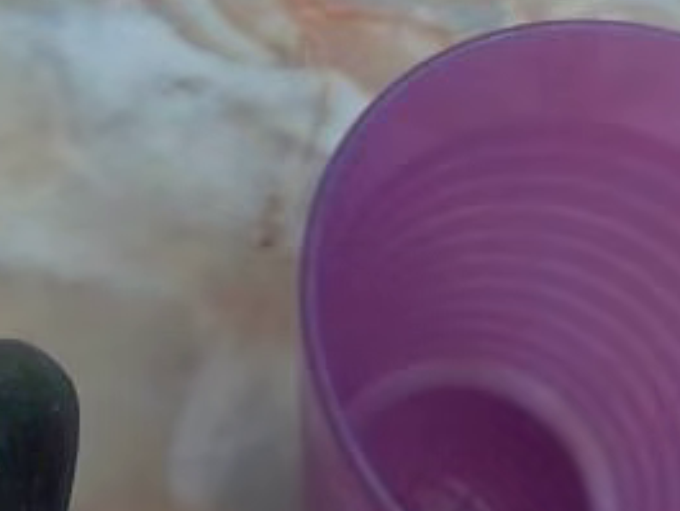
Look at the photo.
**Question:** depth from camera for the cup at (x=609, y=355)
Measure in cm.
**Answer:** 16.7

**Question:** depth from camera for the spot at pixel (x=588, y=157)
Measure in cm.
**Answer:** 13.8

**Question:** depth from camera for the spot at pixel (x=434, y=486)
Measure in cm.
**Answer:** 17.9

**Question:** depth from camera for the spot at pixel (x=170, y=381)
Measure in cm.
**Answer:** 18.5

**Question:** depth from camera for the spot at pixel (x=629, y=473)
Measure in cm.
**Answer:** 17.4

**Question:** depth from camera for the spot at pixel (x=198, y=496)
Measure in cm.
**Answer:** 17.5

